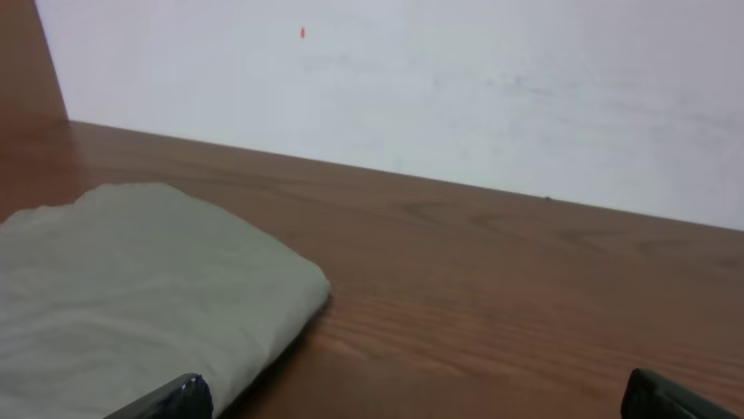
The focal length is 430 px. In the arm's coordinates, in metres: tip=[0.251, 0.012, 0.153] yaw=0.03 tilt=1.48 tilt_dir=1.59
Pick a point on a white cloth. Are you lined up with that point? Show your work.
White cloth: pixel (140, 291)
Going straight down, the gripper lands: below the image
Gap right in the image ≈ -0.143 m
Gap up in the image ≈ 0.137 m
Image right, in the arm's axes = (cos(yaw), sin(yaw)) = (cos(0.03), sin(0.03)) = (1.000, 0.030)
Image up, in the arm's axes = (-sin(yaw), cos(yaw)) = (-0.030, 1.000)
Move = gap right × image right + gap up × image up = -0.143 × (1.000, 0.030) + 0.137 × (-0.030, 1.000) = (-0.147, 0.133) m
Goal = tip + move = (0.251, 0.012) + (-0.147, 0.133) = (0.104, 0.145) m
Length of the move = √((-0.147)² + 0.133²) = 0.198 m
Lined up (within 0.02 m)? 0.198 ≥ 0.02, so no
